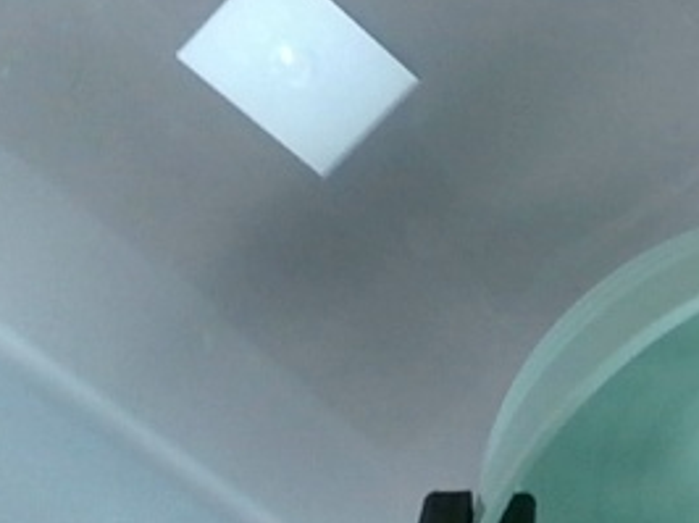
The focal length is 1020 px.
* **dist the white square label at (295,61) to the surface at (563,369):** 0.13 m.
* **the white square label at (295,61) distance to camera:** 0.25 m.
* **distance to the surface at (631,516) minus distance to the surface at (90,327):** -0.09 m.
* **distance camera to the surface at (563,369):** 0.15 m.
